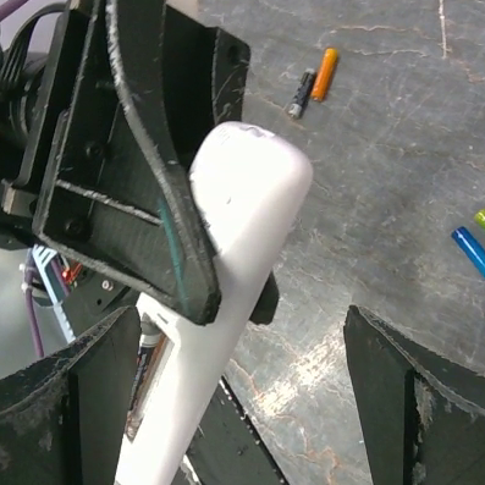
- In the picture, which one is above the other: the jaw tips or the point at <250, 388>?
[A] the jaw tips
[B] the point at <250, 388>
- [A] the jaw tips
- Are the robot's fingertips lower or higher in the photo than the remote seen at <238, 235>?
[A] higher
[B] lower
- [B] lower
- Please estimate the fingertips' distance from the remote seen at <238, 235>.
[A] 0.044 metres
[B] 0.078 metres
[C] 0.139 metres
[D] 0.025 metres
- [D] 0.025 metres
